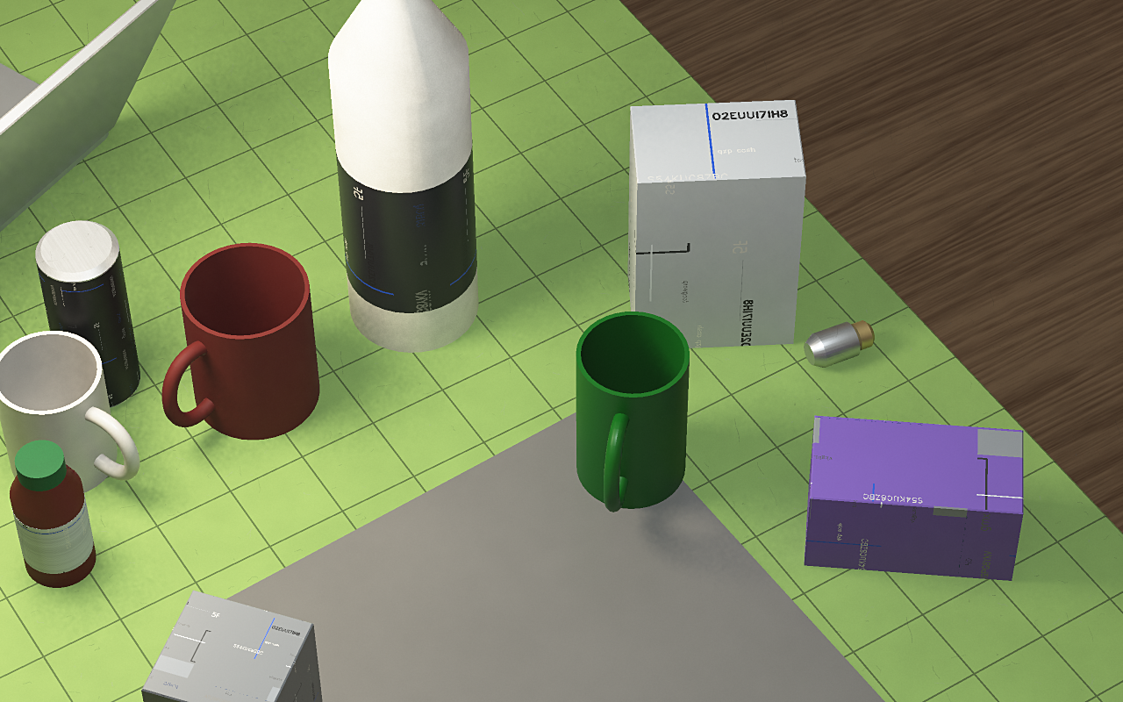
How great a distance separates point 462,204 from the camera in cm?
200.2

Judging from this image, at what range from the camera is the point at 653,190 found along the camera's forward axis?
196.4 cm

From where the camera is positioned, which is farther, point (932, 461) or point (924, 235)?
point (924, 235)

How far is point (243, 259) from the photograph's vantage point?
2.02m

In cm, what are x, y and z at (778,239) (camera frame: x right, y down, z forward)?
(14.1, -7.2, 200.4)

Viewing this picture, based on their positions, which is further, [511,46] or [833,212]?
[833,212]

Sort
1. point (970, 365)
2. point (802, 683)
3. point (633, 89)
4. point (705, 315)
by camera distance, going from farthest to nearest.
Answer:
point (970, 365) > point (633, 89) > point (705, 315) > point (802, 683)

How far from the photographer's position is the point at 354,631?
6.334 feet

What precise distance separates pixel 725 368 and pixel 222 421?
336 millimetres

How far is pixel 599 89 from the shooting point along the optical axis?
2.25 meters

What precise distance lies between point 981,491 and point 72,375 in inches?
23.21

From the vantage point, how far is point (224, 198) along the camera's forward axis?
2.18m

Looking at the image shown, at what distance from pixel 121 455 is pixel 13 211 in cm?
22.5

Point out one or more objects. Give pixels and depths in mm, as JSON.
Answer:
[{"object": "mug", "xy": [246, 368], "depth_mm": 1978}]

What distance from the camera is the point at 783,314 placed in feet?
6.76

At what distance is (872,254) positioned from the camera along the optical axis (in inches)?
127.21

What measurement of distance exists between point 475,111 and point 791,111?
1.034 ft

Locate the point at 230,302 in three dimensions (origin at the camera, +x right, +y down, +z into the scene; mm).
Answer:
(-219, -32, 2045)
